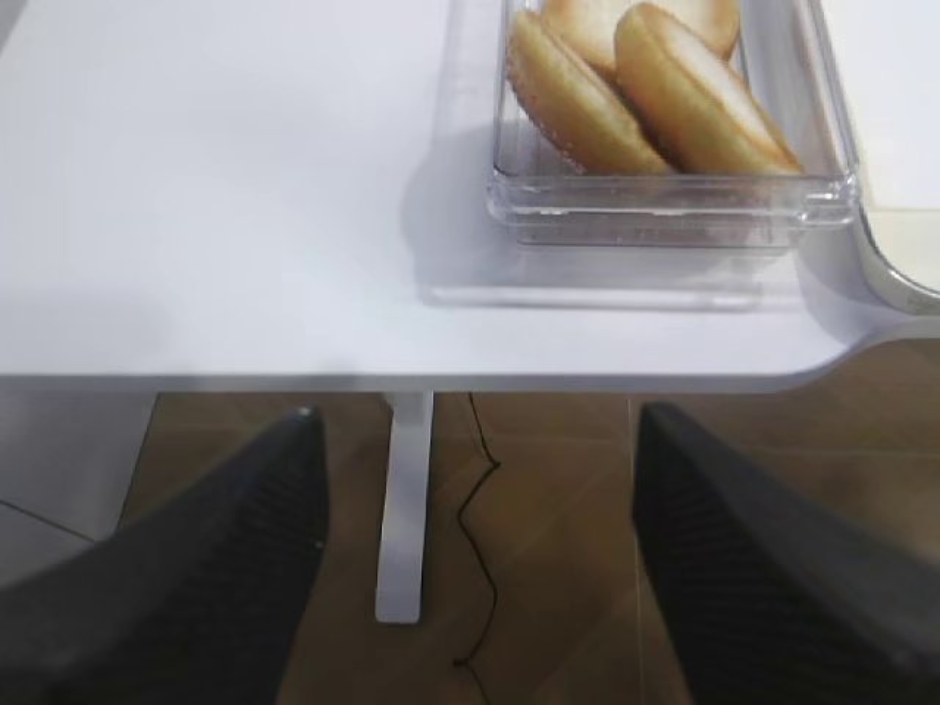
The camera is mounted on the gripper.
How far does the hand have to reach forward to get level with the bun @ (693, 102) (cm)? 15.5cm
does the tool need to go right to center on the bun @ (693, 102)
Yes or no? yes
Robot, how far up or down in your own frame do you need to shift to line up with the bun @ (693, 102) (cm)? up by 4.9cm
